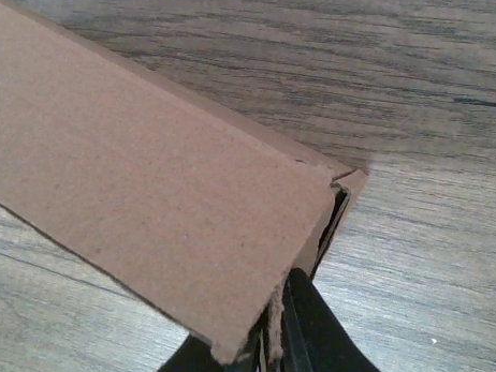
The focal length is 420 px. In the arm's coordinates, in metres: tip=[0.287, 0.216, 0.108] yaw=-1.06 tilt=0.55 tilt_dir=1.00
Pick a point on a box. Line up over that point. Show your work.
Box: pixel (193, 204)
Where the gripper would land: (326, 227)
Offset right in the image: about -0.009 m
Offset up in the image: about 0.022 m
Image right, in the arm's axes = (cos(yaw), sin(yaw)) = (cos(-1.06), sin(-1.06)) = (0.489, -0.872)
Image up, in the arm's axes = (-sin(yaw), cos(yaw)) = (0.872, 0.489)
Move = offset right * image right + offset up * image up = -0.009 * (0.489, -0.872) + 0.022 * (0.872, 0.489) = (0.015, 0.019) m
Goal = tip + move = (0.287, 0.216) + (0.015, 0.019) = (0.302, 0.235) m
Length of the move = sqrt(0.015^2 + 0.019^2) = 0.024 m
Lined up to begin with (within 0.02 m)? 0.024 >= 0.02, so no
